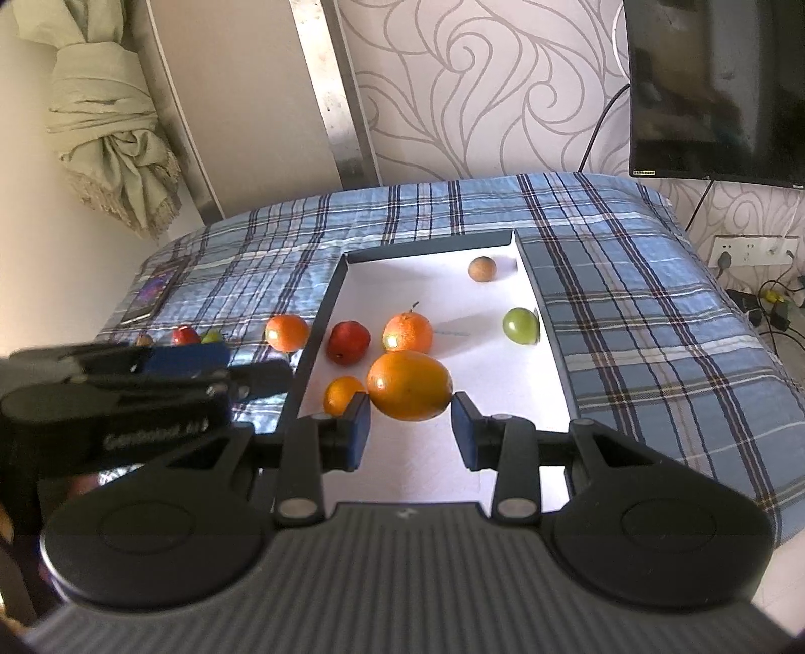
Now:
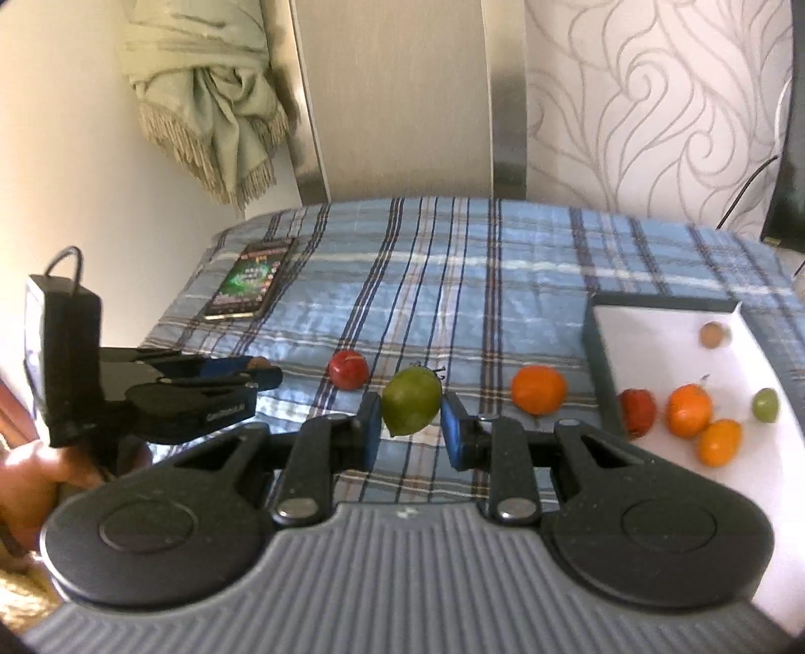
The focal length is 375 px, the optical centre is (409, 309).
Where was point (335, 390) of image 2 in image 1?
hidden
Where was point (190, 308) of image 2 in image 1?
[115, 320]
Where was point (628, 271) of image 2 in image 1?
[430, 229]
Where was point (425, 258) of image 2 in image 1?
[265, 253]
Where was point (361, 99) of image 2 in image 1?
[228, 133]
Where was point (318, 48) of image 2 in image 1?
[190, 99]
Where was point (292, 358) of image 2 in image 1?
[161, 340]
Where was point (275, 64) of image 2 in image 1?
[163, 119]
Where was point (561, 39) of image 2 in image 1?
[378, 39]
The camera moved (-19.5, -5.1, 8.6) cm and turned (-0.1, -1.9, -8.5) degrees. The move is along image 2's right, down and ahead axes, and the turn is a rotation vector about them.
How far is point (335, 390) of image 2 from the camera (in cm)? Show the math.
In image 1: hidden, so can't triangulate
Depth: about 28.8 cm
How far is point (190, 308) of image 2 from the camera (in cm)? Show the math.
In image 1: (115, 320)
Lens distortion: too large to triangulate
Depth: about 40.0 cm
